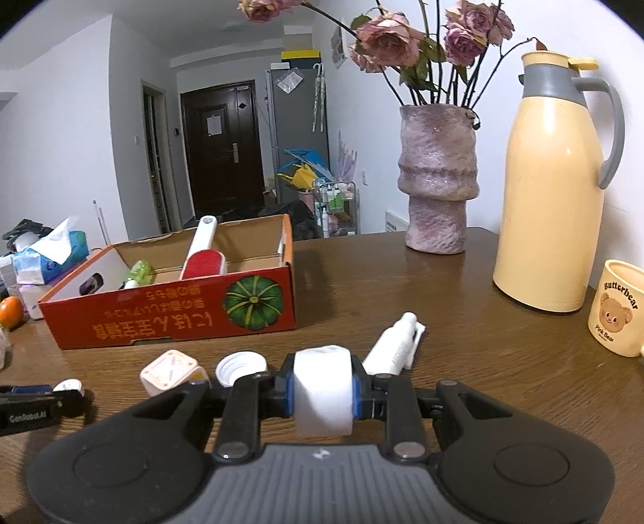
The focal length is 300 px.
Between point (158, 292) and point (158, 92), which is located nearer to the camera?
point (158, 292)

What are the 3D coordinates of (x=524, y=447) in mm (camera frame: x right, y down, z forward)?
(45, 39, 45)

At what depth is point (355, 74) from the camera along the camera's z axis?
1622 mm

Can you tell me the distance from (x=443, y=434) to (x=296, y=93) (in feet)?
9.98

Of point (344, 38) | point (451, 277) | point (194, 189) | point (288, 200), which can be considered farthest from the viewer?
point (194, 189)

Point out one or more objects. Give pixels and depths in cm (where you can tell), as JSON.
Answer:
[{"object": "white roll", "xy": [322, 393], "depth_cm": 10.2}, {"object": "bear mug", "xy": [616, 308]}, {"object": "pink vase", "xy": [438, 177], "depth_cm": 40.9}, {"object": "white spray bottle", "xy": [397, 343], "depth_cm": 22.4}, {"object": "yellow thermos", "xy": [552, 193], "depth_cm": 24.5}]

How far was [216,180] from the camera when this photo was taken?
14.293ft

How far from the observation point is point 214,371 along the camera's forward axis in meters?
0.24

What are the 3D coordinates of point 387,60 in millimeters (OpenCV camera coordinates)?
(72, -230, 278)

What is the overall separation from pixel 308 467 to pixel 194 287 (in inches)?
9.57

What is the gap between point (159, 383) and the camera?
0.18 meters

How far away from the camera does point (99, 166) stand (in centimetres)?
204.4

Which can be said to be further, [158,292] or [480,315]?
[480,315]

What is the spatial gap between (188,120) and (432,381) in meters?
4.84

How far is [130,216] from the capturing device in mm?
2426

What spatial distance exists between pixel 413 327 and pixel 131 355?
0.29m

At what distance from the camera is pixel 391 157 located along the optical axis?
1.33 meters

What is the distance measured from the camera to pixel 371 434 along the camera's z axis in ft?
0.53
